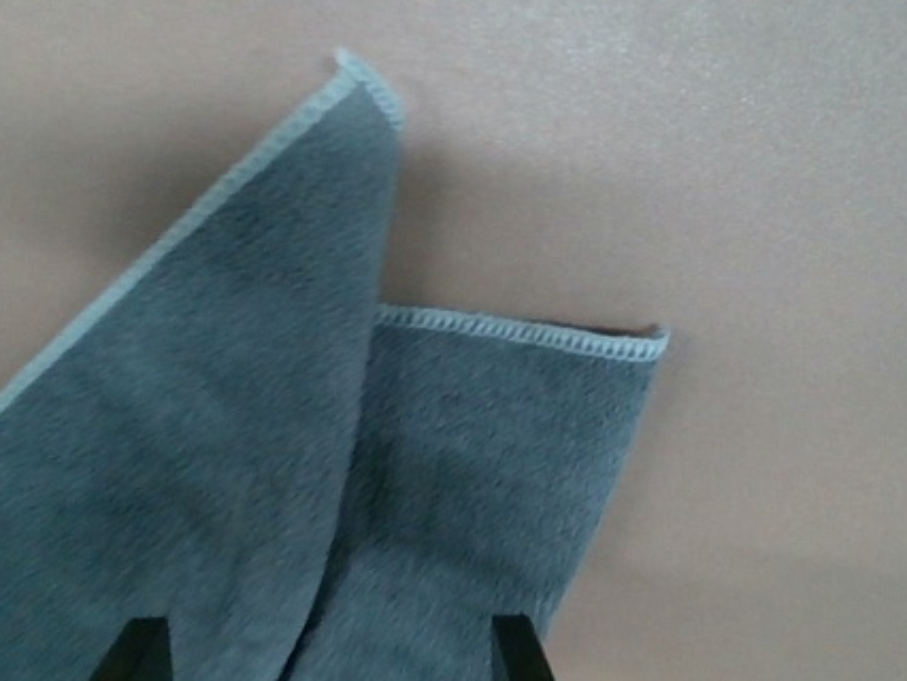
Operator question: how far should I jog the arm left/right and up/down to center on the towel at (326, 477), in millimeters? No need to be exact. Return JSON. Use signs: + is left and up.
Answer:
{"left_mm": 5, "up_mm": 18}
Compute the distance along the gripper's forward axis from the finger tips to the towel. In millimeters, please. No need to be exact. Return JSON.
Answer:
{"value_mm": 61}
